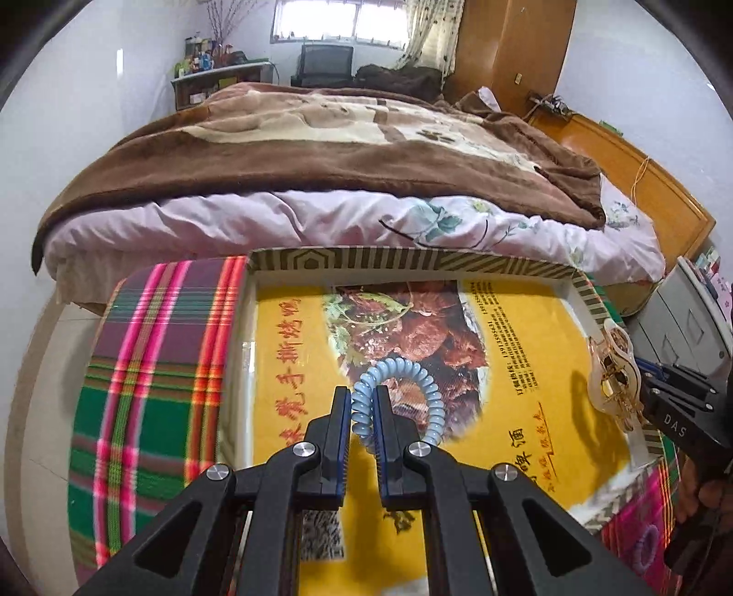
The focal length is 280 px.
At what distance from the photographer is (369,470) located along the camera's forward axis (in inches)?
5.47

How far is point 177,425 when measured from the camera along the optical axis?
0.14 metres

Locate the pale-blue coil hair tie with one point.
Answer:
[403,390]

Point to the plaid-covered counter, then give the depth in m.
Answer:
(151, 366), 0.156 m

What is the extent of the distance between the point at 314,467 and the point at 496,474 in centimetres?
5.0

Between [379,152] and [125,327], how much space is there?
56.7 centimetres

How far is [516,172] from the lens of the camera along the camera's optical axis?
0.70 metres

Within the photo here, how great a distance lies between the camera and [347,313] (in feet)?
0.67

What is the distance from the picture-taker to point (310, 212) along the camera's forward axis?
1.241 ft

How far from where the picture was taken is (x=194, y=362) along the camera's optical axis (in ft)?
0.54

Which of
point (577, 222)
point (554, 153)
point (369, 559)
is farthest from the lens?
point (554, 153)

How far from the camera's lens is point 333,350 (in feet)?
0.60

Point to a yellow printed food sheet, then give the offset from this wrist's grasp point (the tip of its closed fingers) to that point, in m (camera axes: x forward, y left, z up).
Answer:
(293, 348), offset (0.050, 0.046, 0.017)

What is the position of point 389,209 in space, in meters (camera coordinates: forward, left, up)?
(0.401, -0.040, 0.168)

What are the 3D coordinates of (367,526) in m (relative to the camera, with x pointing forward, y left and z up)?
(0.119, -0.002, -0.107)

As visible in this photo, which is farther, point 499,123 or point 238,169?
point 499,123

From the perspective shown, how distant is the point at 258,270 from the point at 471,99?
1895 millimetres

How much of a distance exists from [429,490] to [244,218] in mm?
400

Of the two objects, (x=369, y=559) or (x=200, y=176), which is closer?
(x=369, y=559)

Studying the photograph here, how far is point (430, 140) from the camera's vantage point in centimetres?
71.0
